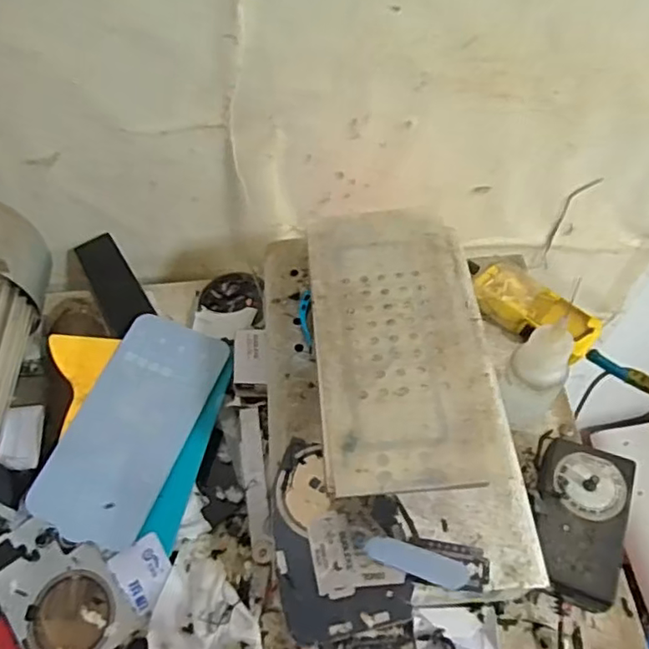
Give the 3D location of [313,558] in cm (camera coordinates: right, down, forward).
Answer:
(-0.6, 11.9, 30.2)

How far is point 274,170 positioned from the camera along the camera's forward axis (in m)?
0.494

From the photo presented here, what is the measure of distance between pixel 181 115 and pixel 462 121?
0.700 feet

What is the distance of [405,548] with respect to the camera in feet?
0.987

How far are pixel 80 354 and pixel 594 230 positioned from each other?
1.537 feet

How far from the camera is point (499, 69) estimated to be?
1.431ft

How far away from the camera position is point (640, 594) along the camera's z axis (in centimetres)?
84.7

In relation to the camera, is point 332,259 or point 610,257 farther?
point 610,257

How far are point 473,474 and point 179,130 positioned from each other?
338 mm

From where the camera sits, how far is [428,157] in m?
0.489

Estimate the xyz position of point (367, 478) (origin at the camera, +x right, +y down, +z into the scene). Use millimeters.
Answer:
(20, 70, 274)

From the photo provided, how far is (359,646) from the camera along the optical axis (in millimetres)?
350

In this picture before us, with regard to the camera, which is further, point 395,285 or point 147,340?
point 147,340

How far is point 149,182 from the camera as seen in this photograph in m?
0.507

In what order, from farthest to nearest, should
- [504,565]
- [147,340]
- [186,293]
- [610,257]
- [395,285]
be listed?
1. [610,257]
2. [186,293]
3. [147,340]
4. [395,285]
5. [504,565]

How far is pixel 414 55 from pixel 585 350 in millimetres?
239

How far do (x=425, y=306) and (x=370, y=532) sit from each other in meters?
0.122

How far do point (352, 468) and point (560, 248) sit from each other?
40.5cm

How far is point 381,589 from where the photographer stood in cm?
29.2

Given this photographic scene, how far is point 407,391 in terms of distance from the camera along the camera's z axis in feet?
0.968

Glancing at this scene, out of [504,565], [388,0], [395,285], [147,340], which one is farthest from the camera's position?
[147,340]

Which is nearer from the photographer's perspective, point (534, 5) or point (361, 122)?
point (534, 5)

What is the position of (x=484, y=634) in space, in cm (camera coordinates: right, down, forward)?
(9.1, 17.8, 34.3)
